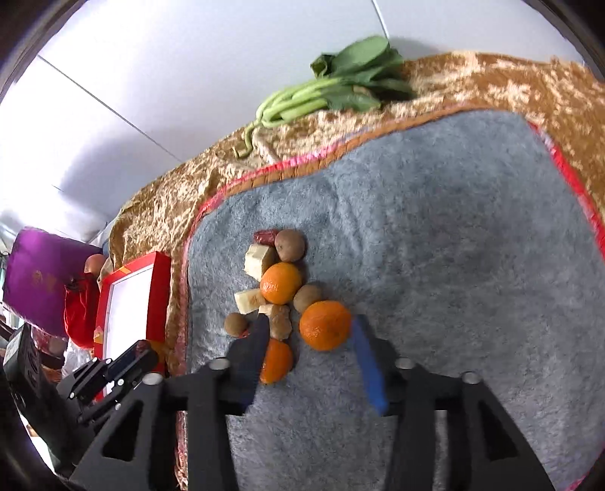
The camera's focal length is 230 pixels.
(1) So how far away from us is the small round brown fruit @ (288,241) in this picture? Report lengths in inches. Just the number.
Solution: 7.0
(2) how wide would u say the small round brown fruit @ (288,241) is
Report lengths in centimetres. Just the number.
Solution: 2.3
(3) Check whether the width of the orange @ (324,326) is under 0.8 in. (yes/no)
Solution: no
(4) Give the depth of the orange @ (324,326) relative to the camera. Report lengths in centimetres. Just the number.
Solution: 13.9
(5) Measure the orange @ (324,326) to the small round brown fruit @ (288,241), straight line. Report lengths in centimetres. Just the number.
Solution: 7.2
